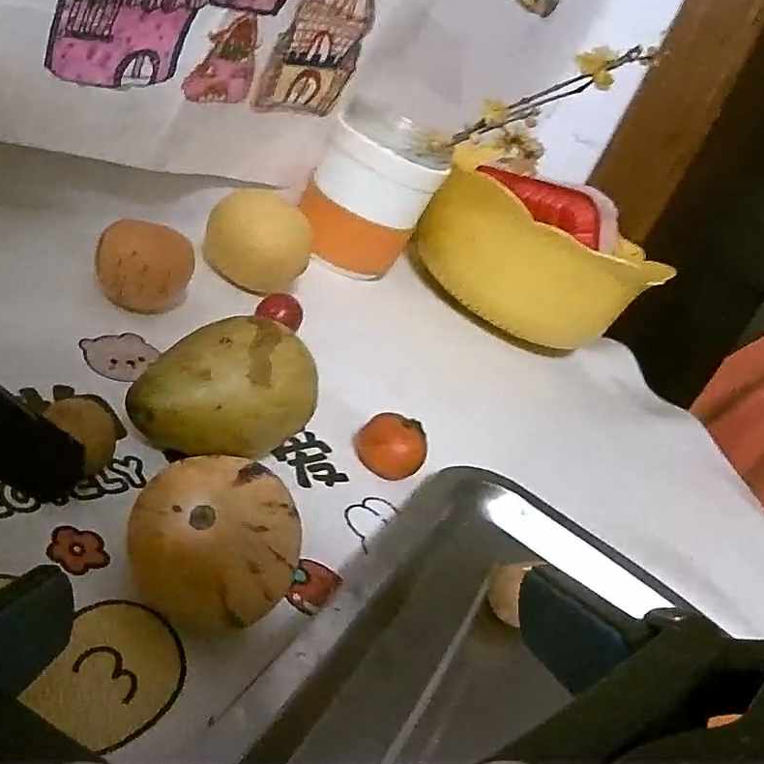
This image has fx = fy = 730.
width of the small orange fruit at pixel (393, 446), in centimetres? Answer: 3.0 cm.
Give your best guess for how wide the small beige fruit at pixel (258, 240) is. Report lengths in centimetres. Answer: 6.0 cm.
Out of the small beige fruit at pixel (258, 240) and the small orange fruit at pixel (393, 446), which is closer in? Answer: The small orange fruit.
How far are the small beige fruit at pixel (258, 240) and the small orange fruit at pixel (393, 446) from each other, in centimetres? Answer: 14.1 cm.
